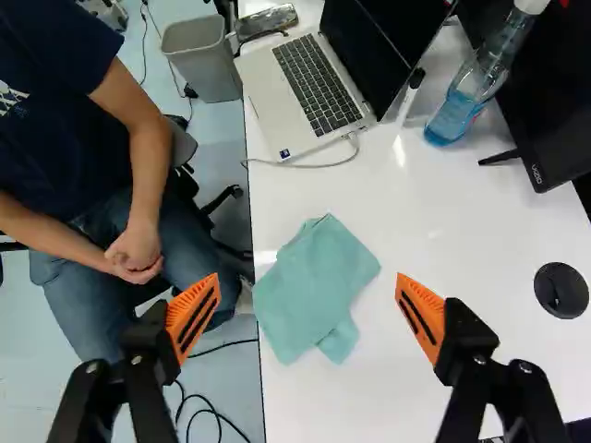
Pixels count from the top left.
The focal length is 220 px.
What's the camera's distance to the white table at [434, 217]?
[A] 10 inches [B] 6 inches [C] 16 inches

C

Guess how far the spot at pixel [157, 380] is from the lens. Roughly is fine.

4 inches

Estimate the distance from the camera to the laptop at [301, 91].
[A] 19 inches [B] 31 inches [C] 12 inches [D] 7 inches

A

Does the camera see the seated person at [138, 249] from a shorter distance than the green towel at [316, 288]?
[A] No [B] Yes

A

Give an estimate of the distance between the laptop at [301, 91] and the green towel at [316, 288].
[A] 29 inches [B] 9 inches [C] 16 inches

C

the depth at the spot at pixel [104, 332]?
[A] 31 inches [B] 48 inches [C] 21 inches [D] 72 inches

C

